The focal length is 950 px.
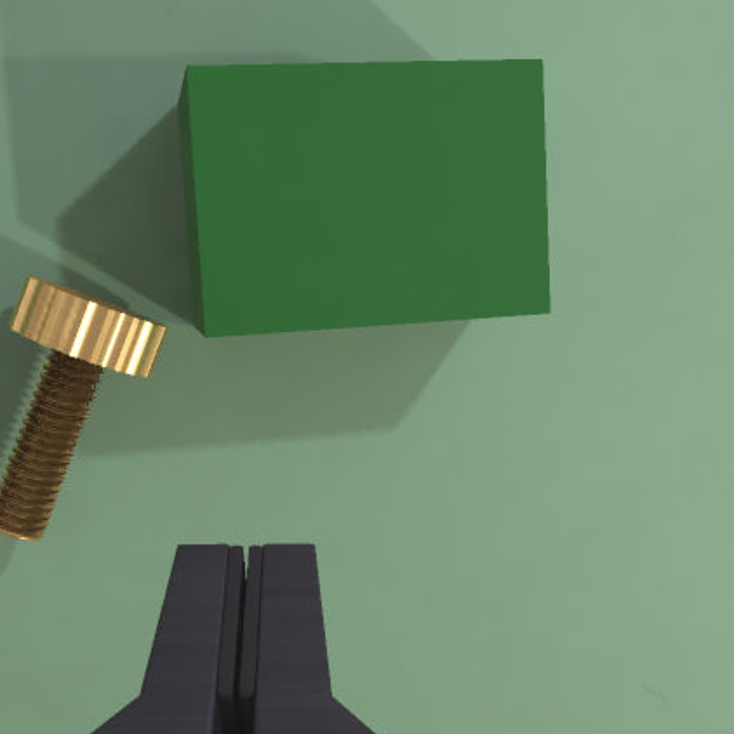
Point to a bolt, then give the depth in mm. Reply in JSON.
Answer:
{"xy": [65, 392], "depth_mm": 181}

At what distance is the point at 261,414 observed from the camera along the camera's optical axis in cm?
20.9

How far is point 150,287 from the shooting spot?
0.20 m

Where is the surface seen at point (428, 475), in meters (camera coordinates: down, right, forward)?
(0.025, 0.014, 0.219)

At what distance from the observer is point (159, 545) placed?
0.21 metres

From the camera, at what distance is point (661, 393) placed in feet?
0.76

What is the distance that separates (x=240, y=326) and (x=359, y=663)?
0.308 ft

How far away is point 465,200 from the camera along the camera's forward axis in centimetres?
17.6

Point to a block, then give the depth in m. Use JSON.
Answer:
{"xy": [364, 193], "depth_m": 0.171}

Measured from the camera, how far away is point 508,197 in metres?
0.18

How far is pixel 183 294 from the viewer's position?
0.20m

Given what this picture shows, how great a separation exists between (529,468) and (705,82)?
0.10m

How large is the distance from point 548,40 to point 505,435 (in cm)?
9.0

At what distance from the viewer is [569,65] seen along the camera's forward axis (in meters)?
0.22

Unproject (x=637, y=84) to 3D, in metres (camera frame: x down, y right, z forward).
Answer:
(-0.065, 0.062, 0.222)

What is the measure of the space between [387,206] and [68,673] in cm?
12.2
